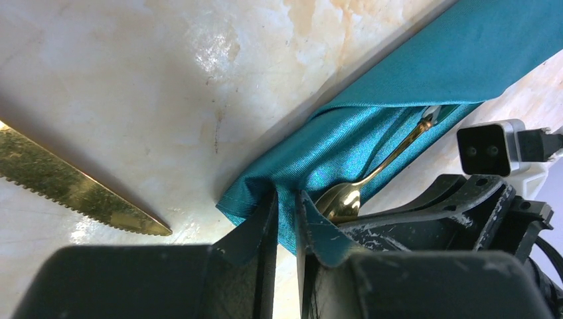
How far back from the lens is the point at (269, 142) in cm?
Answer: ~13.2 cm
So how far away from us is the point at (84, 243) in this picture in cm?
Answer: ~11.4 cm
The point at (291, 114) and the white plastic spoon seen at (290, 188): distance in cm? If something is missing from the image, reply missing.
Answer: missing
